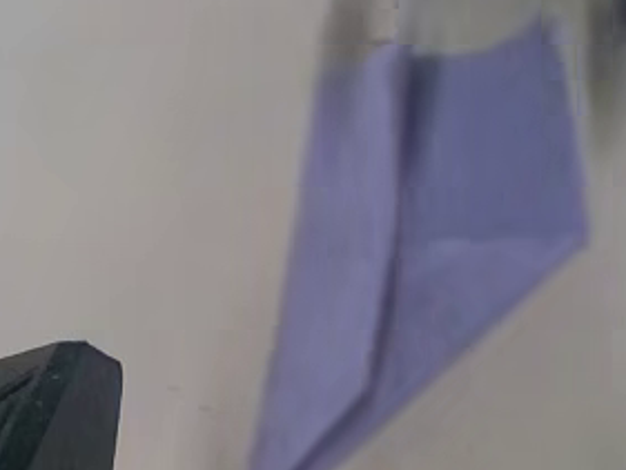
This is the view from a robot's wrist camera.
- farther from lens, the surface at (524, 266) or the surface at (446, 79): surface at (446, 79)
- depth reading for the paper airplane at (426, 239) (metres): 0.214
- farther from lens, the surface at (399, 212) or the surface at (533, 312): surface at (399, 212)
